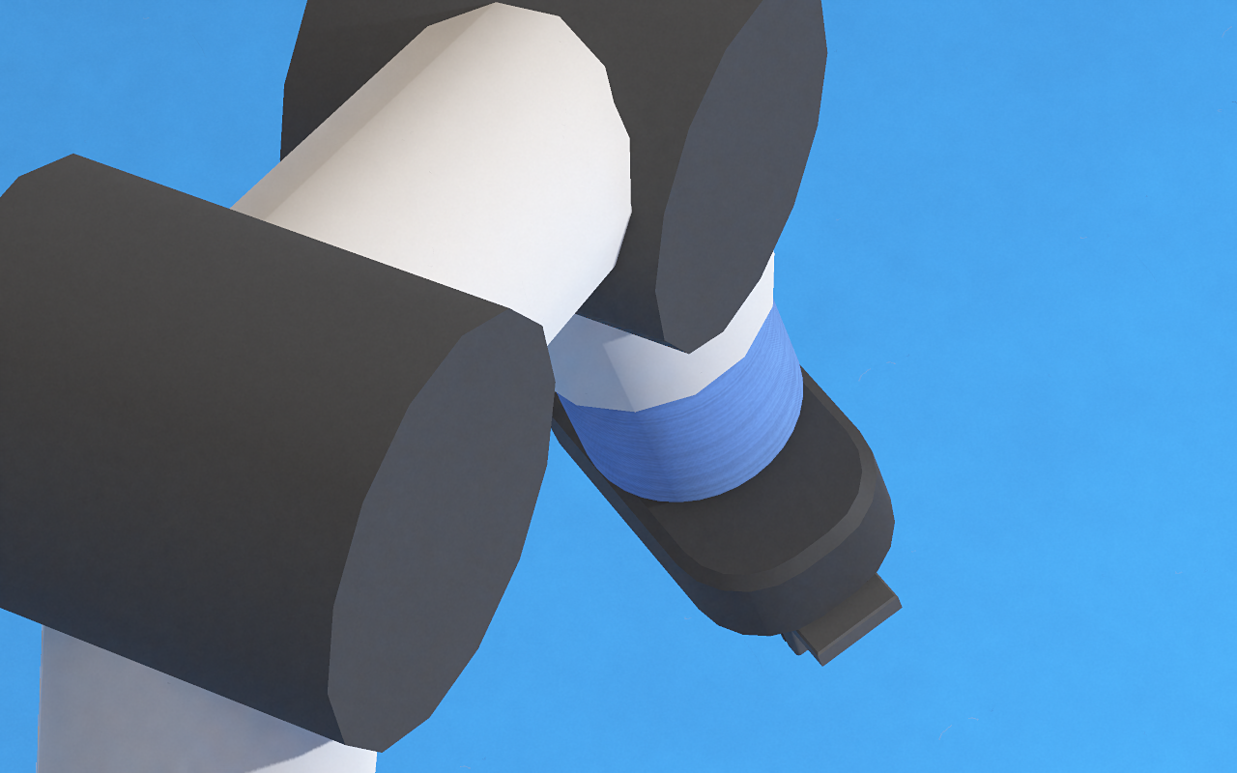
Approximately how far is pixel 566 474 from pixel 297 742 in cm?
68.2

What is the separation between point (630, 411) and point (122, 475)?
0.237 meters

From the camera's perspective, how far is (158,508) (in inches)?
26.71

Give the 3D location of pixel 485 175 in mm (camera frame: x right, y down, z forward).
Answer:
(-23, -37, 766)

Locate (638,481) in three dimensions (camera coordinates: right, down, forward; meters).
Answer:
(0.004, 0.020, 0.939)

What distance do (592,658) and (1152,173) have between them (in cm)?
29.1

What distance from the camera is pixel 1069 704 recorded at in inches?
52.24

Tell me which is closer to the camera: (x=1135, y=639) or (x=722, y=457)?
(x=722, y=457)

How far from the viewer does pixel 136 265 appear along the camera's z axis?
2.271 feet

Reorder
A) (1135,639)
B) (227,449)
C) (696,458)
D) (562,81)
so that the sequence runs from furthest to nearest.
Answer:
(1135,639) → (696,458) → (562,81) → (227,449)

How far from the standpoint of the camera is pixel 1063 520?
138.1cm

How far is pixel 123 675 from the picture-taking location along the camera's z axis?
2.323ft

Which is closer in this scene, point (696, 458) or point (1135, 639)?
point (696, 458)

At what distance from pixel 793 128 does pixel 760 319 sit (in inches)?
2.10

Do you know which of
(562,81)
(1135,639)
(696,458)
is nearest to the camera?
(562,81)

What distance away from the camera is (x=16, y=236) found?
697mm

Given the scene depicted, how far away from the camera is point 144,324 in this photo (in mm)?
684

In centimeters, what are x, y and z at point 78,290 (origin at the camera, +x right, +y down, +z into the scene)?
(-8.5, -1.5, 68.9)

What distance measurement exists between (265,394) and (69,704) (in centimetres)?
7.7

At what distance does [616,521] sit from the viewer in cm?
138.2

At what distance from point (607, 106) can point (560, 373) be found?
0.098m

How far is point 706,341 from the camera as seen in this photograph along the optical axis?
86.0 centimetres
